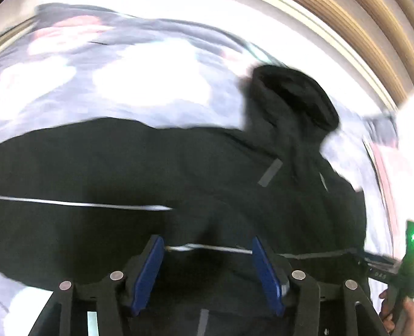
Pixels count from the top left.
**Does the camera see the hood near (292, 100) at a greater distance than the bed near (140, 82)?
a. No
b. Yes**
b

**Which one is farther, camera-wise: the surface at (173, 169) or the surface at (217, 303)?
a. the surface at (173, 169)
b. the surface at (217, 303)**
a

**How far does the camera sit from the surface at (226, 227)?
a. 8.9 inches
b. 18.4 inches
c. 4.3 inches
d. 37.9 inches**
a

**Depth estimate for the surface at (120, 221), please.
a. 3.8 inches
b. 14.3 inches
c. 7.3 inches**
c

